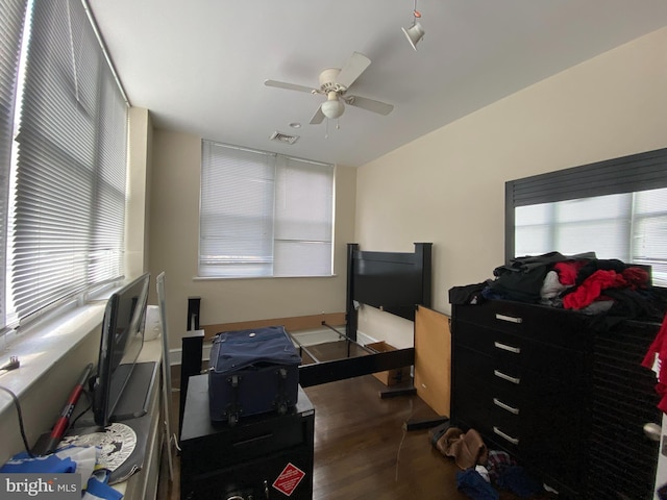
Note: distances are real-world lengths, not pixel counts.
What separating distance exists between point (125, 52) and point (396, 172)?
2768mm

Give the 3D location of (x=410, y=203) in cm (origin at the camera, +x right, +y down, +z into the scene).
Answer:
(92, -55, 322)

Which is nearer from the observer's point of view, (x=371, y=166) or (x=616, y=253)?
(x=616, y=253)

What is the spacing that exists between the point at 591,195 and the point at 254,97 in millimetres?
2569

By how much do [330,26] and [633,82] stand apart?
1.79 metres

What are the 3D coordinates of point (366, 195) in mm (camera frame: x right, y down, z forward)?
(491, -819, 4027)

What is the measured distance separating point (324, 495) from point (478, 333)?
1.38 metres

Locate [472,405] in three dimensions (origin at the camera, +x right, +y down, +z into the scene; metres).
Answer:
(0.98, 1.10, 1.90)

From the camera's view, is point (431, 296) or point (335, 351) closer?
point (431, 296)

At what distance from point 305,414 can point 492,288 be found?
1.40 m

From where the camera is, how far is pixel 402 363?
2664 millimetres

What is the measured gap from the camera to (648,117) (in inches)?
59.7

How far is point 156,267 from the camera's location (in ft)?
10.2

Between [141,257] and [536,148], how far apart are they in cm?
352

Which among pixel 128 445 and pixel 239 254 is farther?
pixel 239 254

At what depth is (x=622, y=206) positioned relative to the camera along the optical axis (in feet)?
5.24

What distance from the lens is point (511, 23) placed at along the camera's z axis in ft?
4.85

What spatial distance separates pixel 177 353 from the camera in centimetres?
319

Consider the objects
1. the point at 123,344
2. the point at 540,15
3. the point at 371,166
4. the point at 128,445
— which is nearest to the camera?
the point at 128,445

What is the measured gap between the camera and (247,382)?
3.67ft

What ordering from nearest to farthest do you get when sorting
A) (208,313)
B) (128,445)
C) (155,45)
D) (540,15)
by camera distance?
(128,445) < (540,15) < (155,45) < (208,313)

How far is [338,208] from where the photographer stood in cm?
415

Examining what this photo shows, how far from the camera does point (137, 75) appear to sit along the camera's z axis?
2.03 metres
